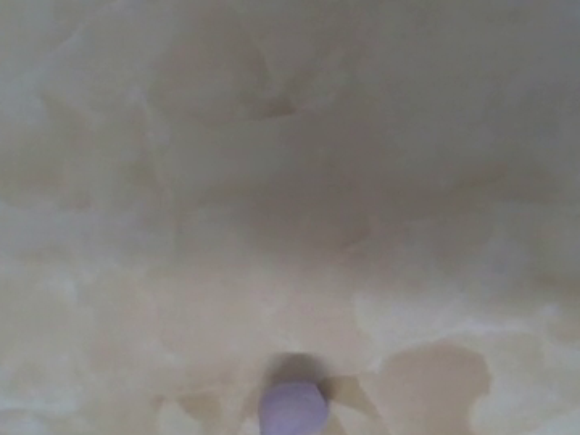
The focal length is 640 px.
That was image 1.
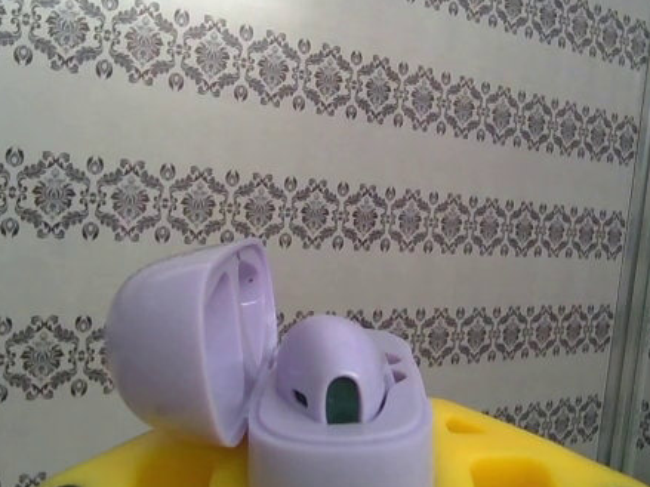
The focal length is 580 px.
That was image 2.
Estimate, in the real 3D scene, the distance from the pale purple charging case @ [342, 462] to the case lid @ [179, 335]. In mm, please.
21 mm
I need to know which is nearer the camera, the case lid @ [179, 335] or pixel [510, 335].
the case lid @ [179, 335]
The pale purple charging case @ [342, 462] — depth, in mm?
58 mm
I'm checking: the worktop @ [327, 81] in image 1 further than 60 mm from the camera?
yes
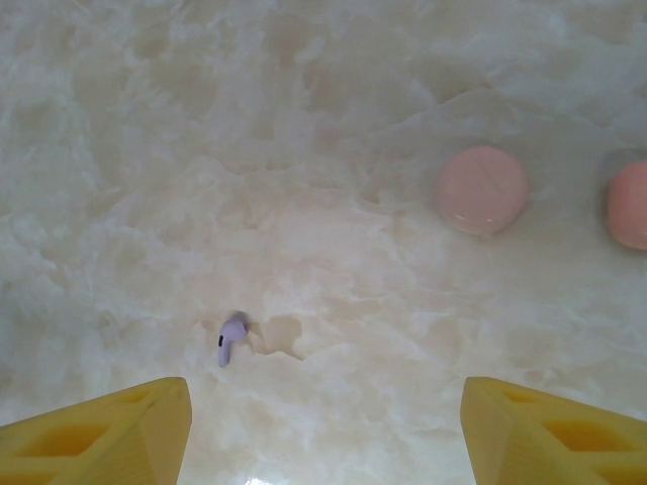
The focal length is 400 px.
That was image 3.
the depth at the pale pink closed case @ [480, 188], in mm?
215 mm
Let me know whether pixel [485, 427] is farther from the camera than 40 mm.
yes
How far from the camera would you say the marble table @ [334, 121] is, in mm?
274 mm
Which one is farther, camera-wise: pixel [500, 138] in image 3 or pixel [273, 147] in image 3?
pixel [273, 147] in image 3
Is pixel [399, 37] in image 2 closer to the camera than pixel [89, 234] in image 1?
no
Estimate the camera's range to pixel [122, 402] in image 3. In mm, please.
77 mm
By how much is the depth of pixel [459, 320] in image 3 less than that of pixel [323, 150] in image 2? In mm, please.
358 mm
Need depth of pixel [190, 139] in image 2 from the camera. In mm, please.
521 mm
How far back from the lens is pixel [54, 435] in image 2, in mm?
500 mm
